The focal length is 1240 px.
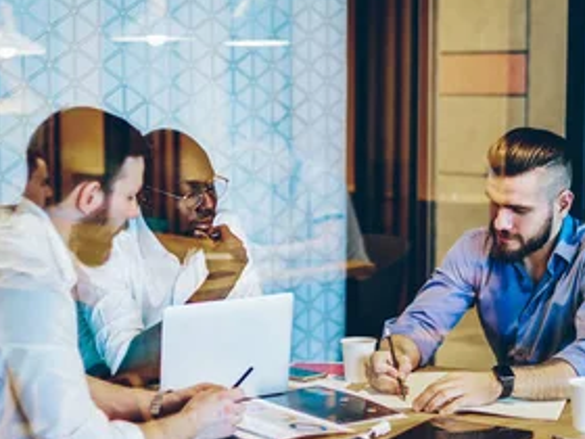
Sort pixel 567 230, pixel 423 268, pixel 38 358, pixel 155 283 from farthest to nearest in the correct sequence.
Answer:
pixel 423 268, pixel 155 283, pixel 567 230, pixel 38 358

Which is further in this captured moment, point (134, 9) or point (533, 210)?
point (134, 9)

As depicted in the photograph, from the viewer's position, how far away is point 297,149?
5123 mm

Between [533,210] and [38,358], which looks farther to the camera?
[533,210]

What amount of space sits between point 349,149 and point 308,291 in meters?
0.63

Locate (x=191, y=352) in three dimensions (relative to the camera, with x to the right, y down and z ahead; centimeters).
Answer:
(-20, 26, 244)

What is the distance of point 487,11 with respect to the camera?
470 cm

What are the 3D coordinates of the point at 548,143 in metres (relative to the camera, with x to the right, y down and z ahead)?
(0.65, -0.19, 3.17)

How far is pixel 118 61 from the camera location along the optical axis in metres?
4.42

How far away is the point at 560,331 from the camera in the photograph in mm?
3097

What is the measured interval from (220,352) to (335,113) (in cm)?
284

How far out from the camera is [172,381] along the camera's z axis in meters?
2.43

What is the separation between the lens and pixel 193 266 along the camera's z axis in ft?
13.8

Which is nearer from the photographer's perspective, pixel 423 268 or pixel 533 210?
pixel 533 210

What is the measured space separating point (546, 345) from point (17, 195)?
1937 mm

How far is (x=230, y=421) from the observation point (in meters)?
2.29

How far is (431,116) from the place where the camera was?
4.97 metres

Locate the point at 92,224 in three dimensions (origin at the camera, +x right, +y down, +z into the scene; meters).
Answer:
(-0.51, 0.01, 3.17)

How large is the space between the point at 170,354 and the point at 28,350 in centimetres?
30

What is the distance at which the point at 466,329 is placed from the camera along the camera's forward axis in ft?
15.8

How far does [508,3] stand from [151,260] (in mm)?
1652

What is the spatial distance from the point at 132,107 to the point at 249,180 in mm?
670

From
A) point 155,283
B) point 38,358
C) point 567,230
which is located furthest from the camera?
point 155,283
